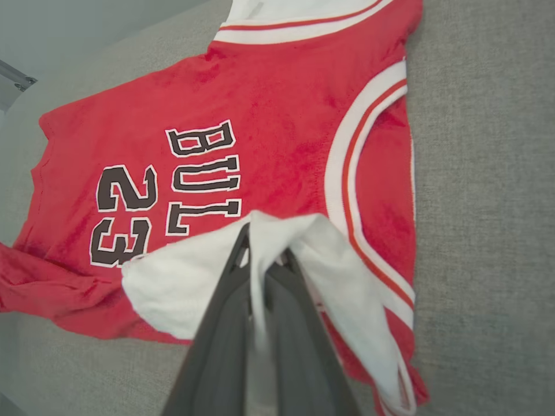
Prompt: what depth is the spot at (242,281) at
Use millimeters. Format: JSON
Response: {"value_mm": 75}

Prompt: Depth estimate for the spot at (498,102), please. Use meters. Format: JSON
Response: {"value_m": 0.159}

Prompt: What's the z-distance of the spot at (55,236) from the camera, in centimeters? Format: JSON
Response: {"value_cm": 26.4}

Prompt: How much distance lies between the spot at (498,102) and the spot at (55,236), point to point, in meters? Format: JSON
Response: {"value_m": 0.367}

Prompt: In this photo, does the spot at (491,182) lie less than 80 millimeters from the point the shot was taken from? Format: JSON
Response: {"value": false}

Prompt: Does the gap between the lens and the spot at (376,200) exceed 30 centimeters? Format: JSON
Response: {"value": false}

